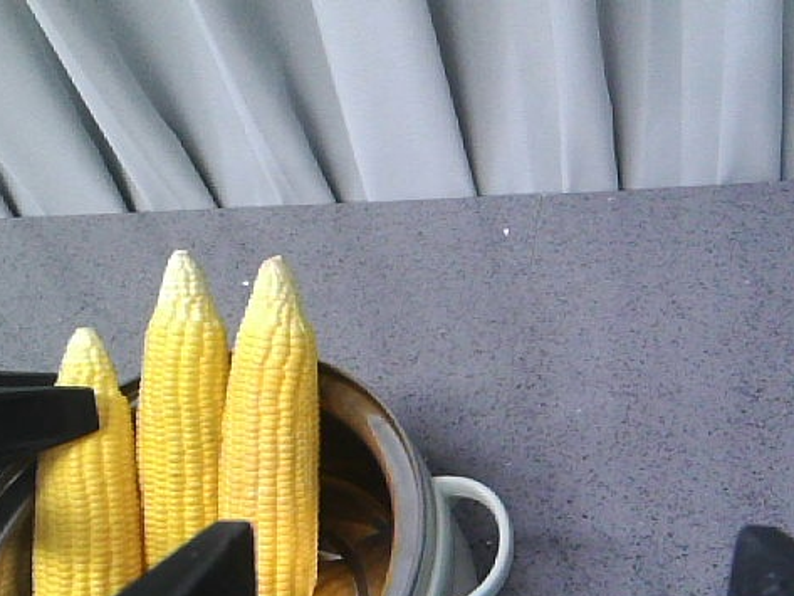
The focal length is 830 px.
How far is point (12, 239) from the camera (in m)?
0.806
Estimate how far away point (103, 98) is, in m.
0.686
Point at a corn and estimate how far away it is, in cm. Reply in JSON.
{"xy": [267, 486], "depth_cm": 39.6}
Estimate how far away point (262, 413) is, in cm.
39.4
